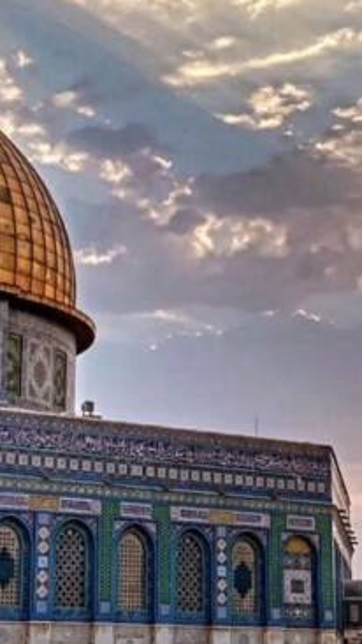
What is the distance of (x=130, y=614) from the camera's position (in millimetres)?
24549

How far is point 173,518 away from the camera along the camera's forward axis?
25219mm

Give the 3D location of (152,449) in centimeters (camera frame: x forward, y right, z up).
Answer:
(2532, -49, -213)

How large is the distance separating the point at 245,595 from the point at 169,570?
5.19 ft

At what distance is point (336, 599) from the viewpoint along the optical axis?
27.3m

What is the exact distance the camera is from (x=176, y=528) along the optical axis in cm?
2525

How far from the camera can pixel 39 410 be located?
2675cm

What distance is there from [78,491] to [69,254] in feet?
21.5

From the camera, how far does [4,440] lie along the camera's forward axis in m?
23.7

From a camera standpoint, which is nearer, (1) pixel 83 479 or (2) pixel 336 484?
(1) pixel 83 479

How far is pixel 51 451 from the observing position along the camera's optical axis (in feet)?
79.5

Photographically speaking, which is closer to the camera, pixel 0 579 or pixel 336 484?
pixel 0 579

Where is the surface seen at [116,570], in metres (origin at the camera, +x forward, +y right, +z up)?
(24.55, -1.04, -4.01)

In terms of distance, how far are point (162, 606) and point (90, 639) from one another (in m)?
1.39

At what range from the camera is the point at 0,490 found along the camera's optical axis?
23.5 meters

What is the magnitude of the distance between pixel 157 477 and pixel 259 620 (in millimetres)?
2978

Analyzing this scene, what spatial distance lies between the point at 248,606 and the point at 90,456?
383 centimetres

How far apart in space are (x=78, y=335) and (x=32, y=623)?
7571 mm

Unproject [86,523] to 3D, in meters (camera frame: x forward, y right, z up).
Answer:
(24.37, -1.51, -3.23)

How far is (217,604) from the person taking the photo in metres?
25.3
